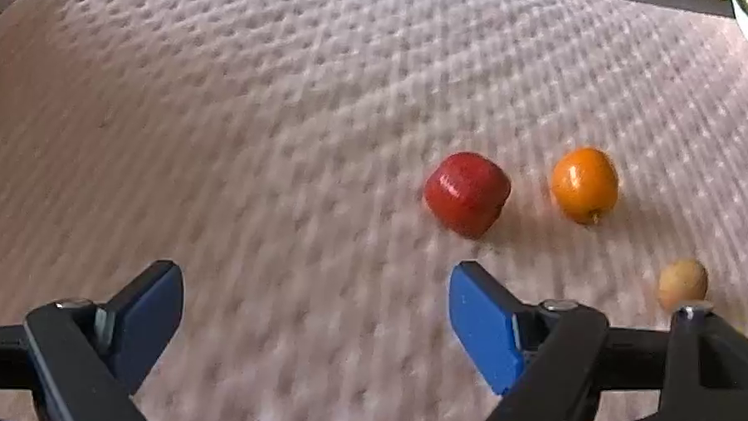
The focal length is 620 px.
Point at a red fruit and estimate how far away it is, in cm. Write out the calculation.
Pixel: (468, 190)
Opposite edges: (444, 226), (488, 159)
Span in the image = √((488 − 444)² + (226 − 159)²) = 80 px
Actual span ≈ 3.3 cm
Distance = focal length × actual span / span in the image = 620 × 3.3 / 80 = 25.6 cm
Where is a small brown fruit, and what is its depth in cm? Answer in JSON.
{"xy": [685, 281], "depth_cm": 21.7}
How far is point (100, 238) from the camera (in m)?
0.243
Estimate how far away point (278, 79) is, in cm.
35.0
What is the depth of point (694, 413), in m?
0.059
